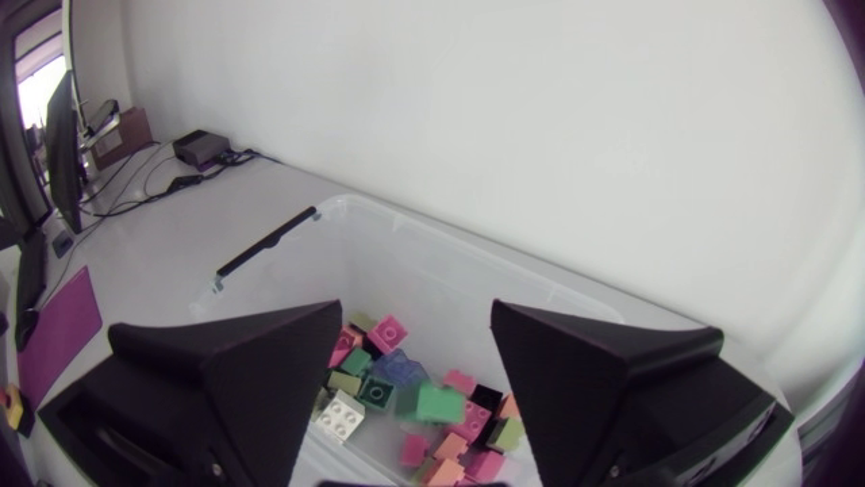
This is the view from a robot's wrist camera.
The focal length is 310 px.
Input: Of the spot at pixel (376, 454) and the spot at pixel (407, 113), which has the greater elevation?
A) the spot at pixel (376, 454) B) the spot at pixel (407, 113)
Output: B) the spot at pixel (407, 113)
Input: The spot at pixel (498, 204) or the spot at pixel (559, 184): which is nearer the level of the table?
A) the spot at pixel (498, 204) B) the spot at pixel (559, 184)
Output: A) the spot at pixel (498, 204)
